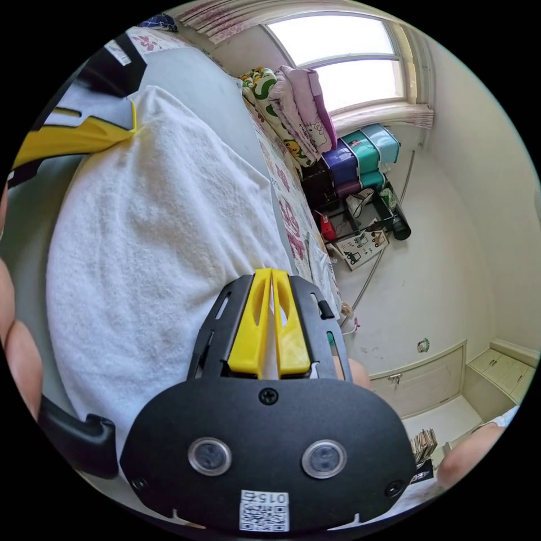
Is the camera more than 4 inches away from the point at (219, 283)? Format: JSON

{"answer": true}

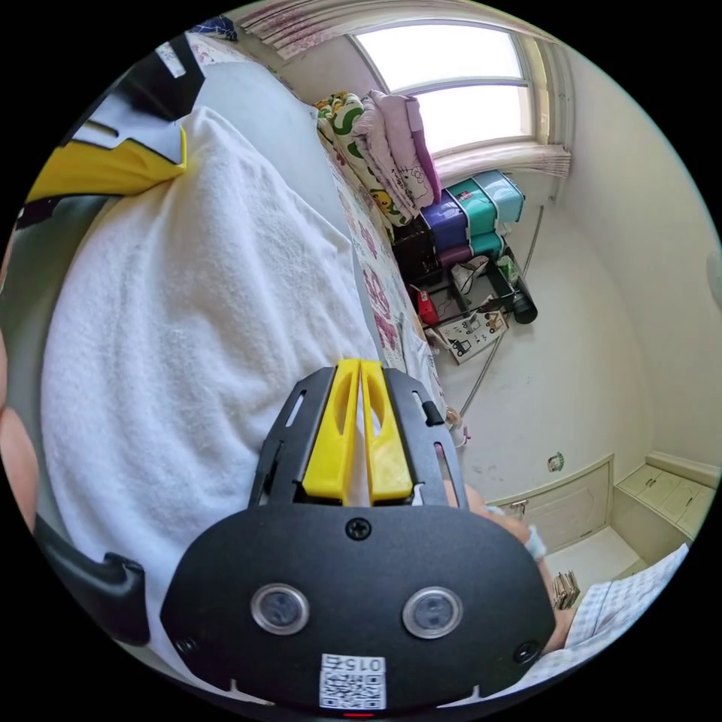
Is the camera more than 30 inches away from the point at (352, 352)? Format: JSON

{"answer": false}

